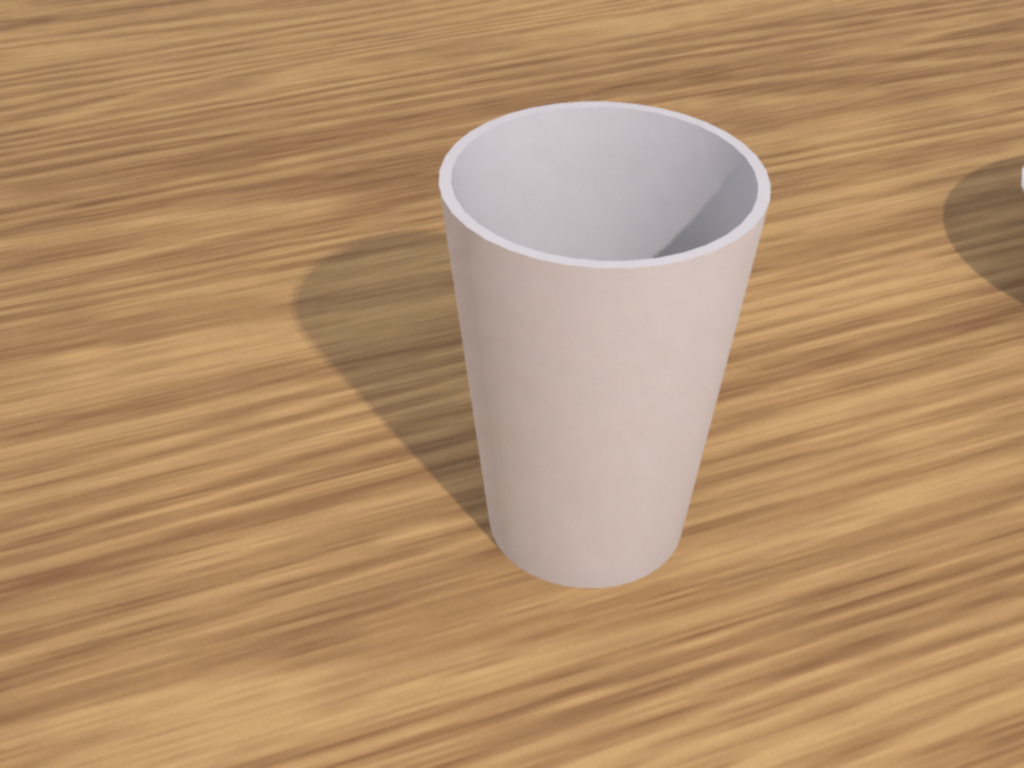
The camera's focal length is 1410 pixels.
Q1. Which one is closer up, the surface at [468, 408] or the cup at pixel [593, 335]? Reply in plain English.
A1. Looks like the cup at pixel [593, 335].

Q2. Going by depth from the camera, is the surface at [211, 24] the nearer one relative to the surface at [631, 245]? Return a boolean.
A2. False

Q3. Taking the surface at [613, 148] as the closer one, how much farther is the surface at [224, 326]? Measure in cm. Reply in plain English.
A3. 11.0cm farther.

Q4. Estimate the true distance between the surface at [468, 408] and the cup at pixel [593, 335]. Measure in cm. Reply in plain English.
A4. About 13.4cm, straight-line.

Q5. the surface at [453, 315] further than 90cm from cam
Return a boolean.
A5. False

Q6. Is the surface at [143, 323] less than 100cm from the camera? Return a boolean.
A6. True

